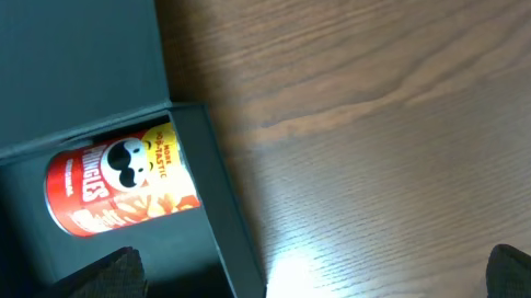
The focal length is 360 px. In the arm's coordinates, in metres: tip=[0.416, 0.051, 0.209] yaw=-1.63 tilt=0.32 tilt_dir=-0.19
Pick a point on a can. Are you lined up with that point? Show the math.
Can: at (119, 183)
Where the gripper would land: (300, 156)
Offset right in the image ≈ -0.123 m
Offset up in the image ≈ -0.009 m
Image right, in the arm's axes = (cos(yaw), sin(yaw)) = (cos(-1.63), sin(-1.63)) = (-0.059, -0.998)
Image up, in the arm's axes = (-sin(yaw), cos(yaw)) = (0.998, -0.059)
Move = offset right × image right + offset up × image up = -0.123 × (-0.059, -0.998) + (-0.009) × (0.998, -0.059) = (-0.002, 0.123) m
Goal = tip + move = (0.416, 0.051) + (-0.002, 0.123) = (0.414, 0.174) m
Length of the move = √((-0.002)² + 0.123²) = 0.123 m
Lined up (within 0.02 m)? 0.123 ≥ 0.02, so no
